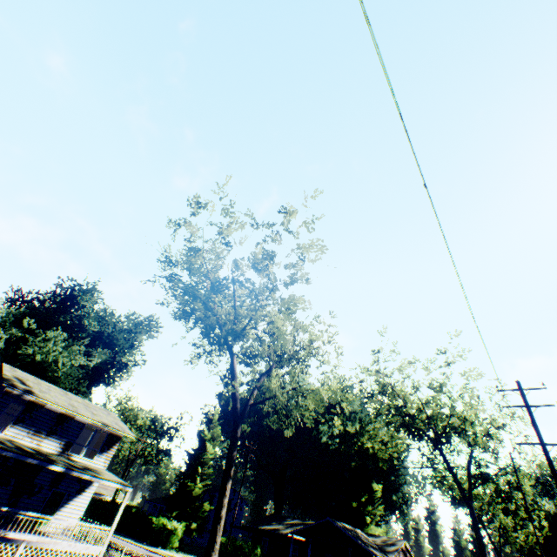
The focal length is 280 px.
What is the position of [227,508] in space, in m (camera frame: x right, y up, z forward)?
(-10.89, -49.23, 59.56)

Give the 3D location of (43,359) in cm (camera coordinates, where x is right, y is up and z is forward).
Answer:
(-2932, -1014, 3469)

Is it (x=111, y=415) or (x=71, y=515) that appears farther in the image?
(x=111, y=415)

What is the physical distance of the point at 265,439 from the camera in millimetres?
57250

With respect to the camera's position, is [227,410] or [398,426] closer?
[398,426]

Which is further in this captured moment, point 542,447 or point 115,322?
point 115,322

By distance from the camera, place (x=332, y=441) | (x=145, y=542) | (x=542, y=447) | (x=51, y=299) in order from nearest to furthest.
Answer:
(x=542, y=447)
(x=145, y=542)
(x=51, y=299)
(x=332, y=441)

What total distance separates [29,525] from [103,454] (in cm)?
558

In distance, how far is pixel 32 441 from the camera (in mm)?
20938

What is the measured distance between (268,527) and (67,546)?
32328 millimetres

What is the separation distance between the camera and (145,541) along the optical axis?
124 ft

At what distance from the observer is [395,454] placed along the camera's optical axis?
59094 mm

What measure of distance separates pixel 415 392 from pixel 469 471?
10.5 meters

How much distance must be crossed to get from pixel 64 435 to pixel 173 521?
24878 mm

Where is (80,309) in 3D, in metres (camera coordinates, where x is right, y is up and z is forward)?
(-32.64, -5.09, 45.91)

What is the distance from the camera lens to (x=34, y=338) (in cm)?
3731

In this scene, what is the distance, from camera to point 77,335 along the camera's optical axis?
41969 mm

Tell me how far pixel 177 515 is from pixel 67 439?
2869 cm

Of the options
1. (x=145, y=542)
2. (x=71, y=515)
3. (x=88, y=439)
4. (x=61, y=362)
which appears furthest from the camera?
(x=145, y=542)

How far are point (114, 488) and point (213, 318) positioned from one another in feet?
268

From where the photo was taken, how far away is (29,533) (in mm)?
17406

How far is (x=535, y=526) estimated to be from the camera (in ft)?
173

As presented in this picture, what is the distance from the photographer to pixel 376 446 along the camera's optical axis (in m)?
56.5
